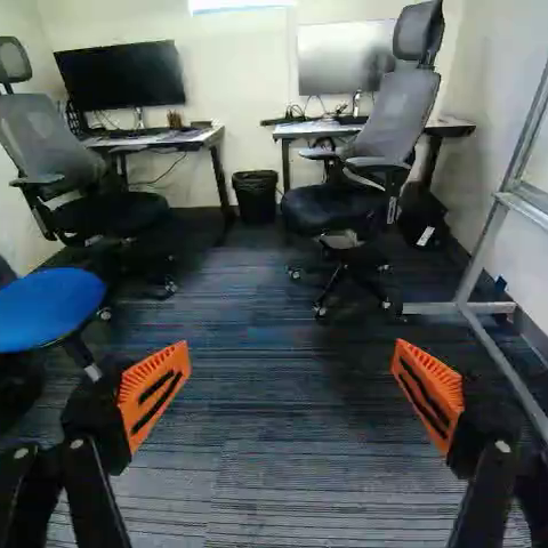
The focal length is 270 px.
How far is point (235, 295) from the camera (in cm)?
160.0
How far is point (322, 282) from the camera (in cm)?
165.6
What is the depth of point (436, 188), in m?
2.09
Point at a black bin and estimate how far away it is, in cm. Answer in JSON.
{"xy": [254, 187], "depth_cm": 218.1}
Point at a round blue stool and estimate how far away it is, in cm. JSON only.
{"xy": [50, 303], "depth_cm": 75.9}
